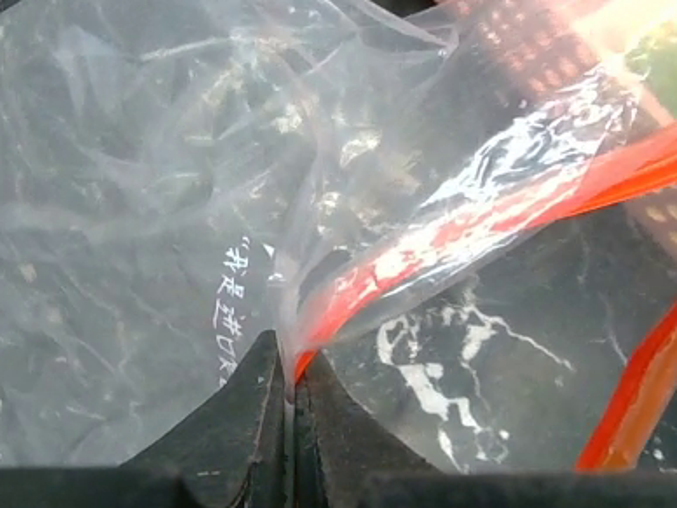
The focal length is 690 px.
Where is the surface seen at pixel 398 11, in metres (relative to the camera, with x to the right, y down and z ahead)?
(0.027, -0.109, 0.310)

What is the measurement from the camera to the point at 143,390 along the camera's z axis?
11.90 inches

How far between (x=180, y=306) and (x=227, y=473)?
23.9 cm

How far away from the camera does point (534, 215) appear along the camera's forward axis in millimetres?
118

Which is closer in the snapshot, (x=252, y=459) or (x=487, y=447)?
(x=252, y=459)

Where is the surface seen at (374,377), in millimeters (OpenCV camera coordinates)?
(15, 55, 304)

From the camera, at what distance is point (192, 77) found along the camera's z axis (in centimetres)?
31.5

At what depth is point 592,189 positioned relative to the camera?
0.383ft

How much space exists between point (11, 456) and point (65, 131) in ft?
0.485

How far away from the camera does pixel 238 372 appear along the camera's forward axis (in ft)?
0.384

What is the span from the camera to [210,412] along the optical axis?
0.317ft

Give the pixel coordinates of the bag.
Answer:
[136, 206]

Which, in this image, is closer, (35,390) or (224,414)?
(224,414)

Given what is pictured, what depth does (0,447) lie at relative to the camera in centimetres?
29.2

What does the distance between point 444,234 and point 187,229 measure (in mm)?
208

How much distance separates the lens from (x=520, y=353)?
0.312 metres

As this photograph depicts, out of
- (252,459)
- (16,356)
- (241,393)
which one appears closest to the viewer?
(252,459)

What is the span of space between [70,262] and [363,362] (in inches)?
5.50
